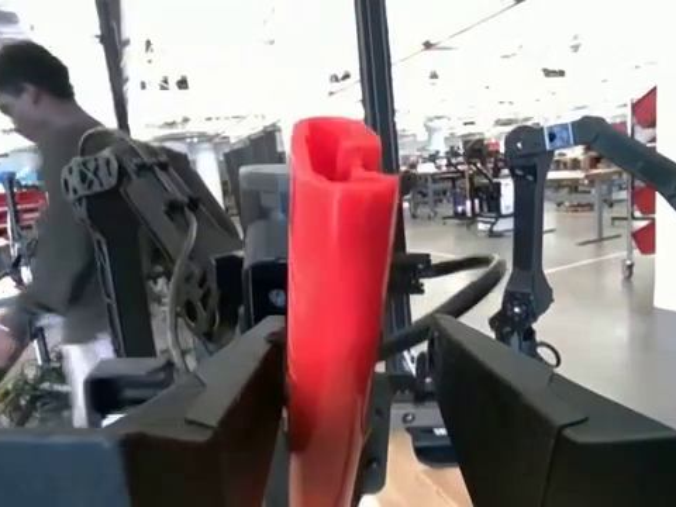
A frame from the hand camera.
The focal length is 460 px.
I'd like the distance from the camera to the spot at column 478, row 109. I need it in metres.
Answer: 4.68
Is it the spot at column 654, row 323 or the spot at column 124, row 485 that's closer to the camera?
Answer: spot at column 124, row 485
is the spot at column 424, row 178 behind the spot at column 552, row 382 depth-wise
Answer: Yes.
